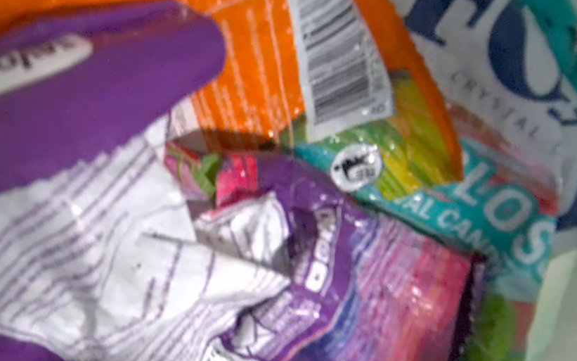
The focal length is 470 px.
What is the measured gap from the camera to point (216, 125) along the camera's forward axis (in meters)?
0.097

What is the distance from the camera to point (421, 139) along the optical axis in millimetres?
126

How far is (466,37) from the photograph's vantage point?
0.143 meters

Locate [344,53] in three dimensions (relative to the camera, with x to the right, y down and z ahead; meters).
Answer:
(0.010, -0.024, 0.110)

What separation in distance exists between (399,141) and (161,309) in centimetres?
6.8

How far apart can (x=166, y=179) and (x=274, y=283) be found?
34mm

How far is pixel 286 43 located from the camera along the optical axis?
103 millimetres

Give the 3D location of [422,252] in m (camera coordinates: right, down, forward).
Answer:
(0.031, 0.018, 0.131)

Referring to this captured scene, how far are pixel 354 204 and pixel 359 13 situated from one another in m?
0.039

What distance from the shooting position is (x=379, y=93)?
0.116m

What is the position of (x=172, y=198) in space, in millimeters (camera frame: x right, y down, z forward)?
(-22, 3, 86)

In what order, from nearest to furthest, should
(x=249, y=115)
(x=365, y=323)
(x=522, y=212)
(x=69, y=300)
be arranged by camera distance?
(x=69, y=300), (x=249, y=115), (x=365, y=323), (x=522, y=212)

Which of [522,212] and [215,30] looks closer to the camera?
[215,30]

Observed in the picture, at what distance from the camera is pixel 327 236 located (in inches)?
4.51

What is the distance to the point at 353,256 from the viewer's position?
4.71 inches

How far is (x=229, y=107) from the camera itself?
0.098 m

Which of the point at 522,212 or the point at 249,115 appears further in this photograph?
the point at 522,212

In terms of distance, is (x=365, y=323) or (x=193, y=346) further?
(x=365, y=323)

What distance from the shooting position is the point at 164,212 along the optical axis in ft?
0.280

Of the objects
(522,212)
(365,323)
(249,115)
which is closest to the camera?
(249,115)

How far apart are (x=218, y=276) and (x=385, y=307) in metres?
0.050

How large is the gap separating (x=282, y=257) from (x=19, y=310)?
0.059 meters

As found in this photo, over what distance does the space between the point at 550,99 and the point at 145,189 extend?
0.381 feet
